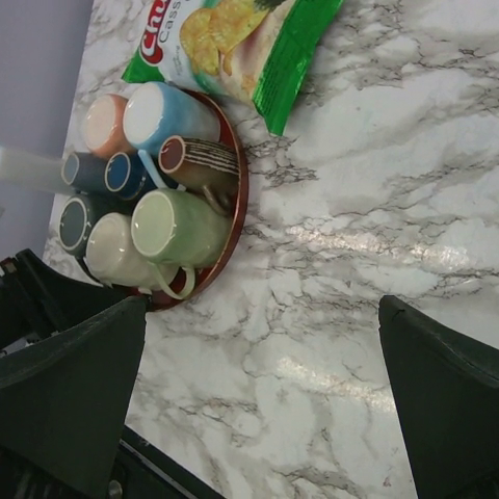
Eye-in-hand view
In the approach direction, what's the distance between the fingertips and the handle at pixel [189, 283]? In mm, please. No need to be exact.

215

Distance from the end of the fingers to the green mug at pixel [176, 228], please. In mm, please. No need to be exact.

293

